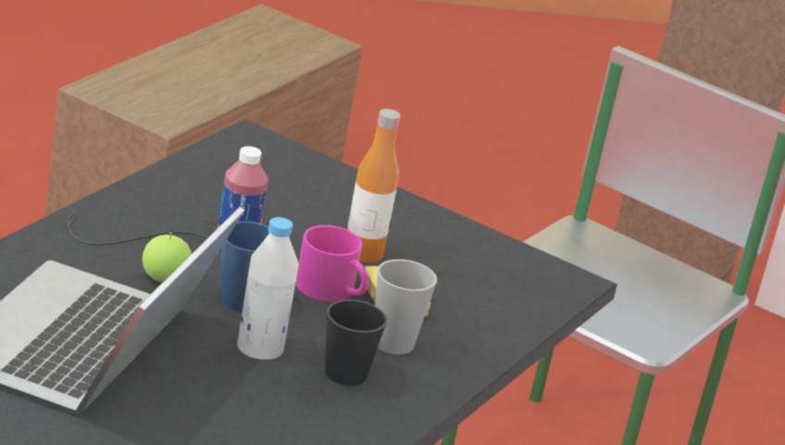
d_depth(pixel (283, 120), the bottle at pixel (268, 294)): 6.7ft
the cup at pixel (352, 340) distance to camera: 8.8ft
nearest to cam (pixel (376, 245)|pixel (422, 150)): pixel (376, 245)
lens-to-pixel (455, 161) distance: 18.1ft
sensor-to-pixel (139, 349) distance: 8.7ft
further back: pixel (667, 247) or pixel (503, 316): pixel (667, 247)
